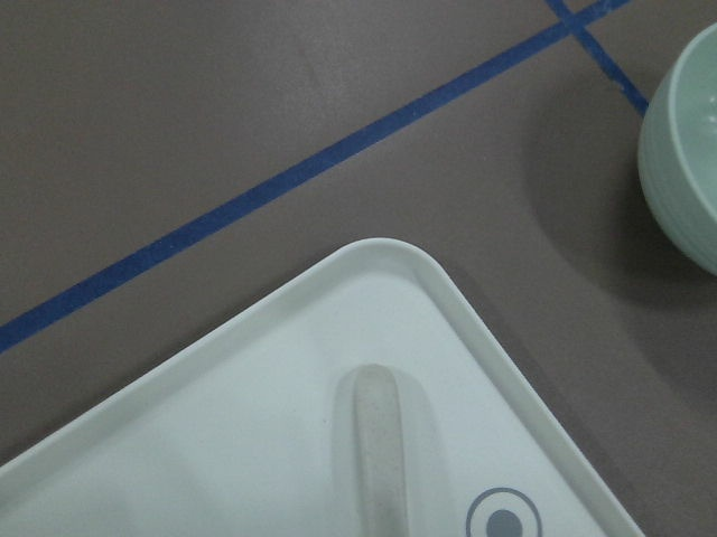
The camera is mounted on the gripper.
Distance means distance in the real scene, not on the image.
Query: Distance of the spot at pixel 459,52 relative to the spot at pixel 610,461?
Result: 206 mm
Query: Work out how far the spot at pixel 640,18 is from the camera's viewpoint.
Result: 282 mm
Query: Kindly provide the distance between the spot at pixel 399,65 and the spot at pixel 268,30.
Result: 67 mm
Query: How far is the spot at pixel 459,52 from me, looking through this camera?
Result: 266 mm
